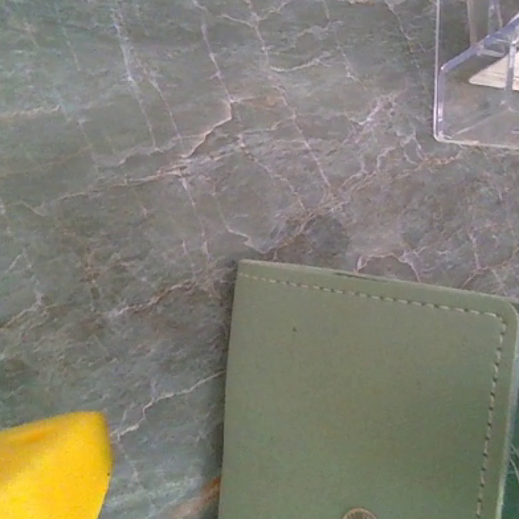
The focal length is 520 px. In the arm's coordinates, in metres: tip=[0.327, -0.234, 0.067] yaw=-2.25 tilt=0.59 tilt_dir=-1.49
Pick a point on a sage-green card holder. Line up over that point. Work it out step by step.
Sage-green card holder: at (381, 395)
Where the gripper would land: (245, 359)
Error right in the image ≈ 0.018 m
Error up in the image ≈ -0.001 m
Image right, in the arm's axes = (cos(yaw), sin(yaw)) = (cos(-2.25), sin(-2.25)) = (-0.628, -0.778)
Image up, in the arm's axes = (-sin(yaw), cos(yaw)) = (0.778, -0.628)
Move = error right × image right + error up × image up = 0.018 × (-0.628, -0.778) + (-0.001) × (0.778, -0.628) = (-0.012, -0.013) m
Goal = tip + move = (0.327, -0.234) + (-0.012, -0.013) = (0.315, -0.247) m
Length of the move = √((-0.012)² + (-0.013)²) = 0.018 m
Lined up before the move (within 0.02 m)? 0.018 < 0.02, so yes
